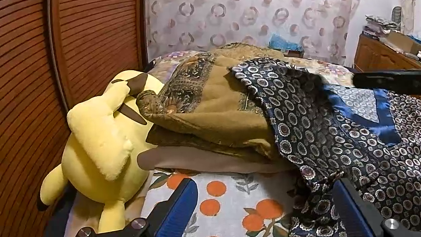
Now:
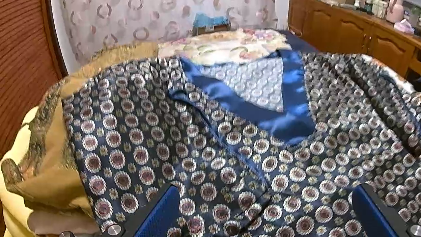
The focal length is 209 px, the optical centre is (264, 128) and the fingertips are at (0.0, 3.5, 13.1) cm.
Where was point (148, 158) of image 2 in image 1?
[309, 125]
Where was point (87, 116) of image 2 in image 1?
[263, 85]
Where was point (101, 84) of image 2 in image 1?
[266, 67]
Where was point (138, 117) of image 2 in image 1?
[299, 98]
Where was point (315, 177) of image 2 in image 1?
[403, 166]
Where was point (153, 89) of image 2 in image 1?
[301, 84]
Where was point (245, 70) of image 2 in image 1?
[350, 92]
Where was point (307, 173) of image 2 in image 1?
[399, 163]
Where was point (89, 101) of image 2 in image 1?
[260, 75]
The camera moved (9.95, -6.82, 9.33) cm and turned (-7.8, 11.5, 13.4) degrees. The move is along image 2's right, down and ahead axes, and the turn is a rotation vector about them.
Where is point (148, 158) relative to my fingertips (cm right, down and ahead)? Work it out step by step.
Match in image 1: (309, 125)
Lens distortion: too large to triangulate
Depth ~ 16.0 cm
Right of the camera ~ -10.1 cm
Down from the camera ~ 2.5 cm
From the fingertips = (right, down, depth) - fingertips = (-10.1, 2.5, 16.0) - (0.0, 3.5, 13.1) = (-10.1, -1.0, 2.9) cm
Between the fingers? no
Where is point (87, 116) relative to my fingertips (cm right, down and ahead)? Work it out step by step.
Match in image 1: (263, 85)
Lens distortion: too large to triangulate
Depth ~ 13.9 cm
Right of the camera ~ -16.2 cm
Down from the camera ~ -1.1 cm
From the fingertips = (right, down, depth) - fingertips = (-16.2, -1.1, 13.9) - (0.0, 3.5, 13.1) = (-16.2, -4.6, 0.8) cm
Between the fingers? no
